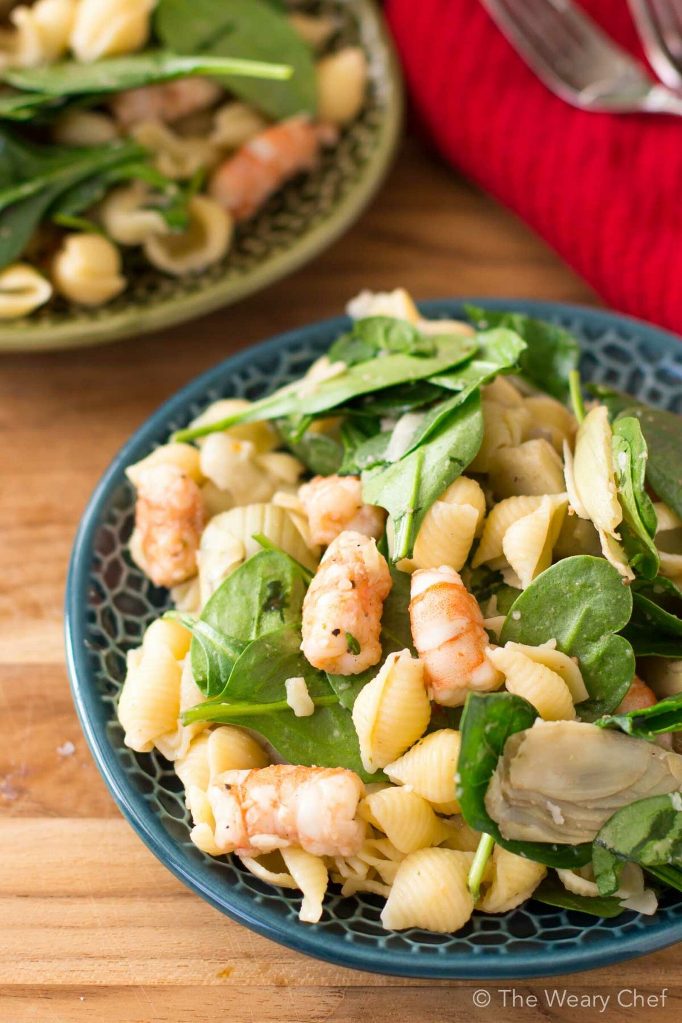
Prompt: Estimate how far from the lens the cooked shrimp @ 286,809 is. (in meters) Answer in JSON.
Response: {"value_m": 0.370}

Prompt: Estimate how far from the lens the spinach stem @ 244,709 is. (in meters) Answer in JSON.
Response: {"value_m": 0.393}

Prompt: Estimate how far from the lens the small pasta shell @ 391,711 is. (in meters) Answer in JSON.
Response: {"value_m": 0.376}

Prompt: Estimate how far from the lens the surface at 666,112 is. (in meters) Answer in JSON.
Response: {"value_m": 0.559}

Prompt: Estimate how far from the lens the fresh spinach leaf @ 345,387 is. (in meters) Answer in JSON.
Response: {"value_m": 0.440}

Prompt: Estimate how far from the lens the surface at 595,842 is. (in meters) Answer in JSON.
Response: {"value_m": 0.370}

